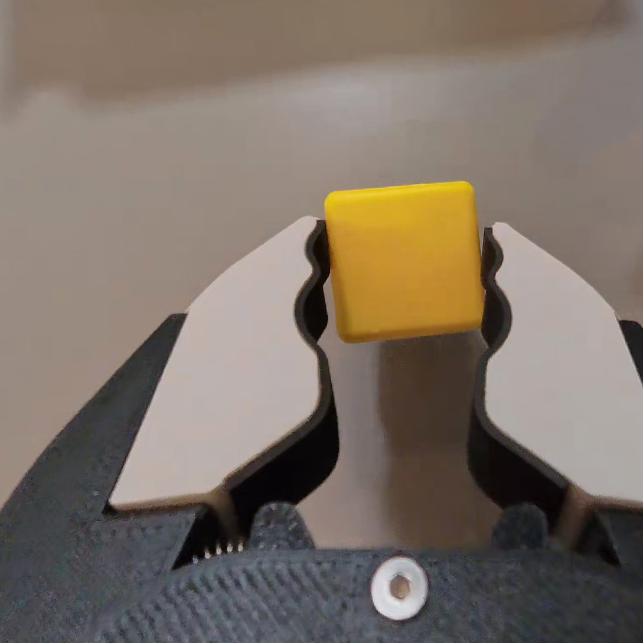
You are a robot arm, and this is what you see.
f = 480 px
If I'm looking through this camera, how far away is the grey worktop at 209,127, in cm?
Around 21.6 cm.
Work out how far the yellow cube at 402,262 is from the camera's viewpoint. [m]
It's 0.125 m away.
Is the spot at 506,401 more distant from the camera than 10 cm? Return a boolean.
False
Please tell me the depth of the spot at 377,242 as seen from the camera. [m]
Approximately 0.125 m.
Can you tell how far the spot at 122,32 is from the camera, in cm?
Maybe 23.0 cm.
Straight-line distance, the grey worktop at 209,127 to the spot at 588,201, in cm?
I get 16.9 cm.
